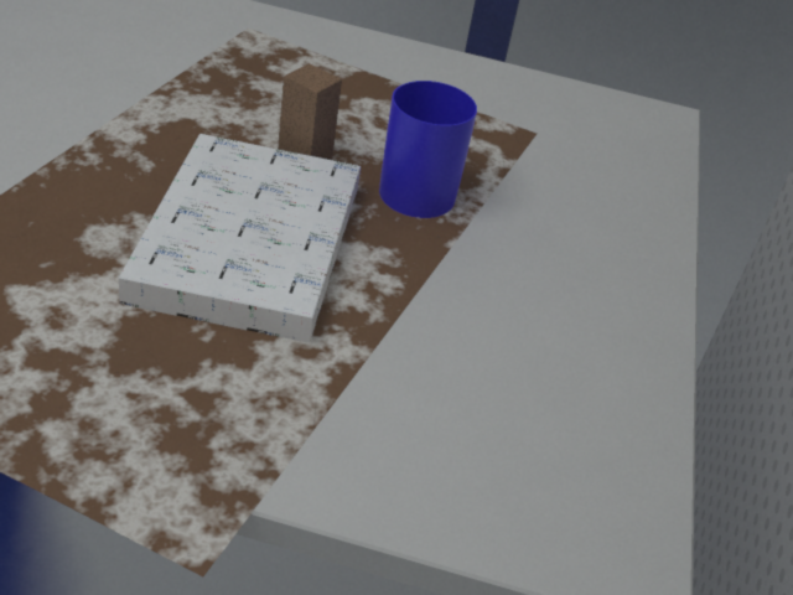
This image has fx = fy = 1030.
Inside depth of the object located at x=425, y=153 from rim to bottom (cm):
9 cm
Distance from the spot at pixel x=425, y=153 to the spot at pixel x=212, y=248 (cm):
20 cm
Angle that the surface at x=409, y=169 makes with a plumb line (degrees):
1 deg
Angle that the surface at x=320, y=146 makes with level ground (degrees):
90 deg
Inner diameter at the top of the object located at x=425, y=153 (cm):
7 cm
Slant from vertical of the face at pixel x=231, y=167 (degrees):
90 deg
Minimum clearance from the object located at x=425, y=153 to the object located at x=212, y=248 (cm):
2 cm
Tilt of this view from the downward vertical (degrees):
50 deg
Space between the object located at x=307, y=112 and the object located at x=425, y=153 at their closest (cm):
5 cm
